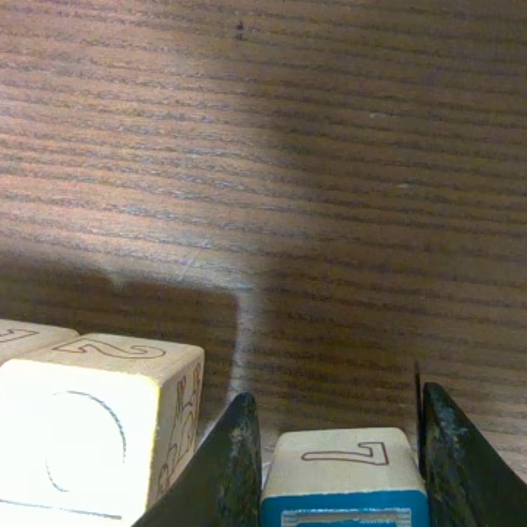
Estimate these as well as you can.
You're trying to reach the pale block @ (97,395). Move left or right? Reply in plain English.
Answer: To center on the pale block @ (97,395), the arm must translate left.
